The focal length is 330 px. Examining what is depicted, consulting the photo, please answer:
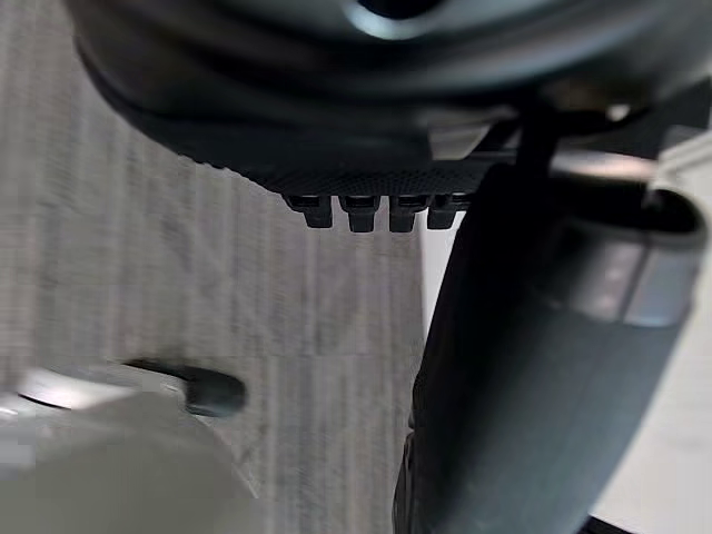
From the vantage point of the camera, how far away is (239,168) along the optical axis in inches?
2.50

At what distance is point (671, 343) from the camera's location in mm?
42

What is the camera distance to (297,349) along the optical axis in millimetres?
643

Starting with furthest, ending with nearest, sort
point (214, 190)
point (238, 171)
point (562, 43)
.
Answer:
1. point (214, 190)
2. point (238, 171)
3. point (562, 43)

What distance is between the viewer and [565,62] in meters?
0.039

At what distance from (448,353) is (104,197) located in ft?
2.172

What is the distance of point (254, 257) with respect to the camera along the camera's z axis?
2.041 feet

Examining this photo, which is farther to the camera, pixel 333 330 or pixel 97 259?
pixel 333 330

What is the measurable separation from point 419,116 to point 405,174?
0.056ft

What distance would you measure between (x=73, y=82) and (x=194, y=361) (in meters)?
0.489

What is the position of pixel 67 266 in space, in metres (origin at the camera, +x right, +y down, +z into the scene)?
(-0.455, -0.026, 0.498)

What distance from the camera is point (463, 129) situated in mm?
49

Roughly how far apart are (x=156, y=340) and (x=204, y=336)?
6.9 centimetres

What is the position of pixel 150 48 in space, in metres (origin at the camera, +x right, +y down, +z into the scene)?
(-0.028, -0.030, 0.043)

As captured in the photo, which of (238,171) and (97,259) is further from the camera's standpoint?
(97,259)

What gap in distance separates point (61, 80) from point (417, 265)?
701mm

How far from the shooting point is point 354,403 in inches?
27.19

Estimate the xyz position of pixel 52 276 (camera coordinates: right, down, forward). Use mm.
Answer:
(-468, -10, 488)

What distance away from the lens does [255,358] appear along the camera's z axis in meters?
0.604

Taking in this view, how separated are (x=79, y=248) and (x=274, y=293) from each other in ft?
0.980

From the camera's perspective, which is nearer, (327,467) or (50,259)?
(50,259)

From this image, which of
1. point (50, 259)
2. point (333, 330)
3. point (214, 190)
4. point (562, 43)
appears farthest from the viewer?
point (333, 330)

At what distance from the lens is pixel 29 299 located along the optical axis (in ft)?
1.551
